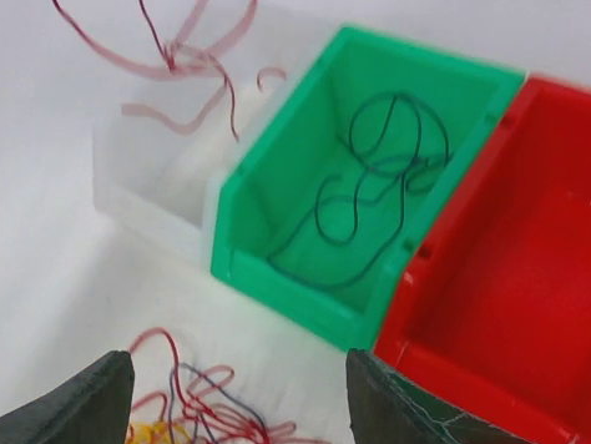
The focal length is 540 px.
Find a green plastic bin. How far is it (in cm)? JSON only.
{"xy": [342, 183], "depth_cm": 38.8}
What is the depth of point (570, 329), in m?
0.313
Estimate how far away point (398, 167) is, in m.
0.382
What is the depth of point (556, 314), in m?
0.318
